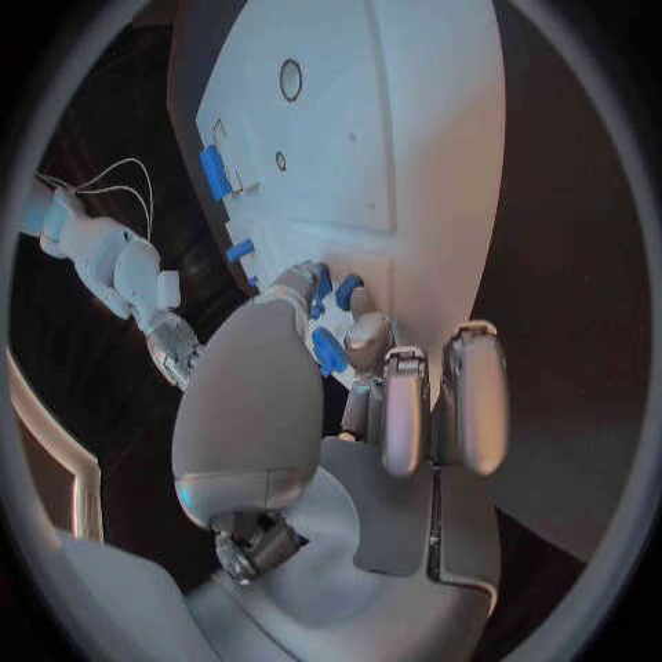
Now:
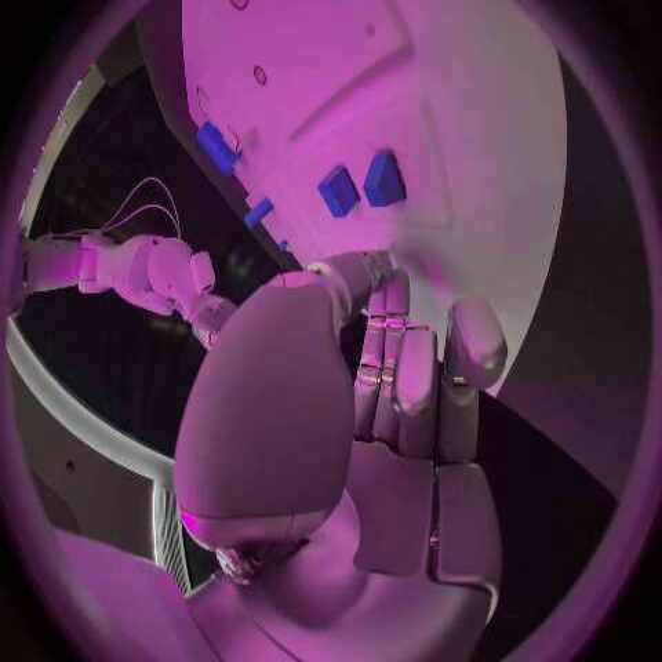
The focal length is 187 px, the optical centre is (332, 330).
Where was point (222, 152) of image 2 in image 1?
[219, 179]
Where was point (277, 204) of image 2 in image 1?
[258, 249]
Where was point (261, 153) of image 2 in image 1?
[256, 205]
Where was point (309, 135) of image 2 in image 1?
[305, 228]
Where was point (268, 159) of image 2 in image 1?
[262, 214]
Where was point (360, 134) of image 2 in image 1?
[344, 255]
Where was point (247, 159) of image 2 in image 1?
[240, 197]
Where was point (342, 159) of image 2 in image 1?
[327, 262]
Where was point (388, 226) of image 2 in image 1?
[348, 315]
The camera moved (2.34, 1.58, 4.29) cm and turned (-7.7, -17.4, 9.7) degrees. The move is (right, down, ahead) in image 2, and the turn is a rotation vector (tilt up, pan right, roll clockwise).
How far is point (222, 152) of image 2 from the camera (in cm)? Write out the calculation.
Same point in image 1: (219, 179)
Lens distortion: too large to triangulate
Estimated depth ~ 17.0 cm
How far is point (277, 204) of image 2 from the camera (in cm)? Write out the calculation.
Same point in image 1: (258, 249)
Lens distortion: too large to triangulate
Estimated depth ~ 21.9 cm
